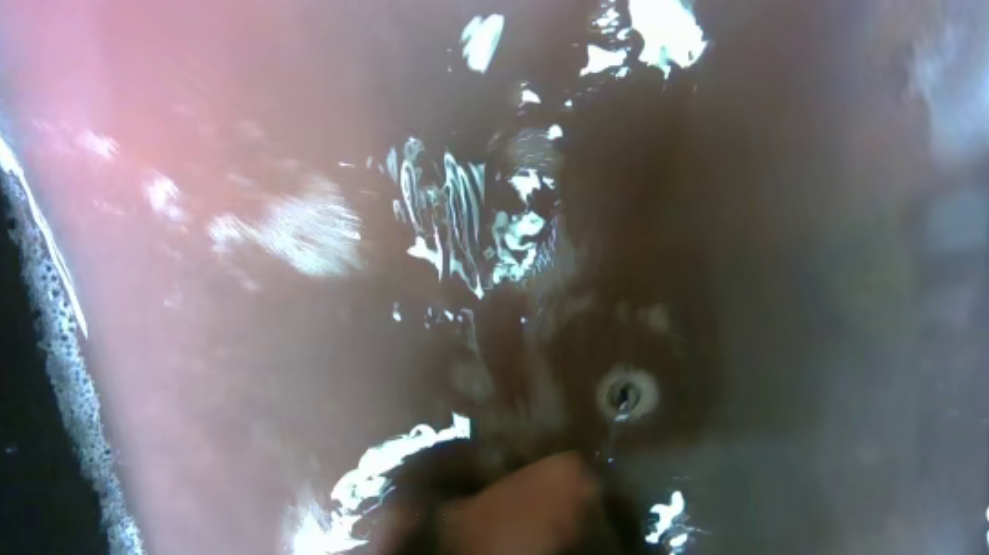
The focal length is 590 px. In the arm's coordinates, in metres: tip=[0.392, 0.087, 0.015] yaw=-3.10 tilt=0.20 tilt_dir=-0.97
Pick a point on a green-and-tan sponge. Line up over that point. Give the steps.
Green-and-tan sponge: pixel (505, 530)
Spot straight below the gripper: (507, 523)
Error right in the image ≈ 0.000 m
Error up in the image ≈ 0.001 m
Image right, in the arm's axes = (cos(yaw), sin(yaw)) = (cos(-3.10), sin(-3.10)) = (-0.999, -0.042)
Image up, in the arm's axes = (-sin(yaw), cos(yaw)) = (0.042, -0.999)
Move = error right · image right + error up · image up = 0.000 · (-0.999, -0.042) + 0.001 · (0.042, -0.999) = (0.000, -0.001) m
Goal = tip + move = (0.392, 0.087) + (0.000, -0.001) = (0.392, 0.086) m
Distance to move = √(0.000² + (-0.001)²) = 0.001 m
Already lined up (within 0.02 m)? 0.001 < 0.02, so yes
